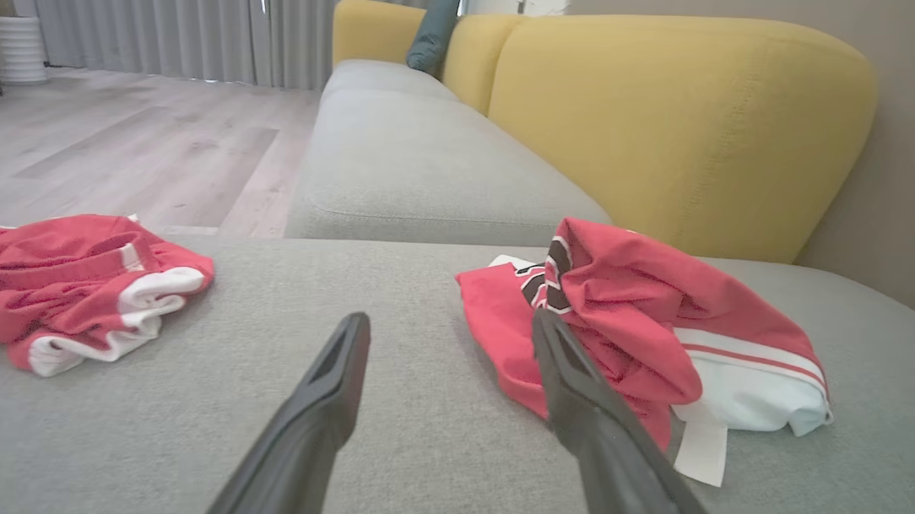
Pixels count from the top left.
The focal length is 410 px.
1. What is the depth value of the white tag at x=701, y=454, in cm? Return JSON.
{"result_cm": 24.6}
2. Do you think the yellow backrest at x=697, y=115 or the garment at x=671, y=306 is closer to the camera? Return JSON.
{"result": "garment"}
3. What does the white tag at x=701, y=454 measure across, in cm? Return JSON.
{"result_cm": 2.8}
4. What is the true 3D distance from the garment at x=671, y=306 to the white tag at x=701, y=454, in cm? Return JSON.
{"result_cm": 9.4}
